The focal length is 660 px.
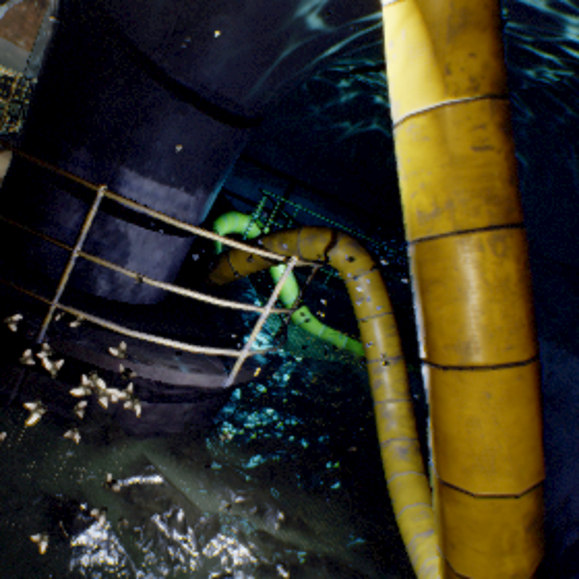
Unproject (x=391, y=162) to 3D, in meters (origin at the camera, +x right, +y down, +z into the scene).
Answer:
(2.00, -2.67, 14.93)

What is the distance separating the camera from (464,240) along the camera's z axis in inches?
106

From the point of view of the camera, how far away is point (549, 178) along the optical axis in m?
9.67

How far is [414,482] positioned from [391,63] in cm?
494

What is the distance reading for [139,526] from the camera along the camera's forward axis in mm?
4580

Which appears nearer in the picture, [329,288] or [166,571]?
[166,571]

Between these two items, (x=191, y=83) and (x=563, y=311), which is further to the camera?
(x=563, y=311)

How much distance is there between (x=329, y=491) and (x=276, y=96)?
13.2 feet

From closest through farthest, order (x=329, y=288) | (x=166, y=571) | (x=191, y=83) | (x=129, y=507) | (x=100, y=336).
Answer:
(x=166, y=571) < (x=129, y=507) < (x=100, y=336) < (x=191, y=83) < (x=329, y=288)

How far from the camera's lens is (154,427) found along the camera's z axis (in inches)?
236

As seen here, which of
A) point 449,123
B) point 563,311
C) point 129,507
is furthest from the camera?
point 563,311

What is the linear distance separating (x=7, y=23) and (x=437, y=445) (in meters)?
32.2

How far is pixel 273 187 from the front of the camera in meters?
14.9

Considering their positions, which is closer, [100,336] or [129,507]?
[129,507]

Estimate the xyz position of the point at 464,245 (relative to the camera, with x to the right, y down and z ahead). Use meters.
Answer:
(0.62, -0.16, 2.68)

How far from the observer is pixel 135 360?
17.5 ft

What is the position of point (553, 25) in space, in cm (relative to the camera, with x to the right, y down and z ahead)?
(200, -208, 590)

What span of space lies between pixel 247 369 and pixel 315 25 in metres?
3.19

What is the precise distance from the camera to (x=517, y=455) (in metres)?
2.76

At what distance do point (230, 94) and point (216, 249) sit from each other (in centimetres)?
412

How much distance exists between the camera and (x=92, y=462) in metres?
5.12

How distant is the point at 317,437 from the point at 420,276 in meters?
5.27

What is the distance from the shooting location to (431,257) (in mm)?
2750
